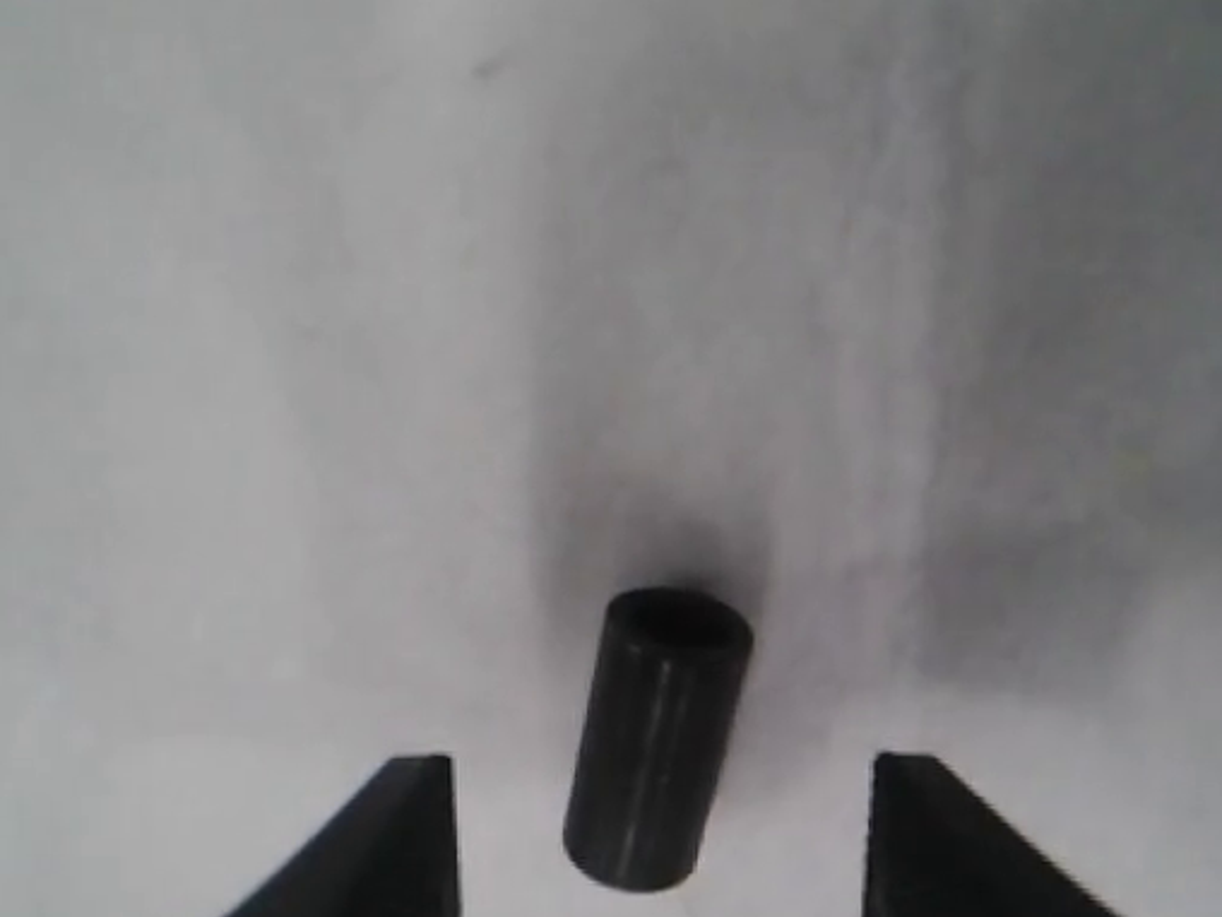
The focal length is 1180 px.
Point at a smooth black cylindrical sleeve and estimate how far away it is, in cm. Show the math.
Position in the image: (653, 737)
Endpoints: (621, 888), (688, 587)
Apparent size = √((688 − 621)² + (888 − 587)²) = 308 px
Physical size ≈ 3.7 cm
Distance = focal length × physical size / apparent size = 1180 × 3.7 / 308 = 14.2 cm
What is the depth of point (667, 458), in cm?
14.7
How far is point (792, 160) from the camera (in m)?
0.131
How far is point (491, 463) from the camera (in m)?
0.150
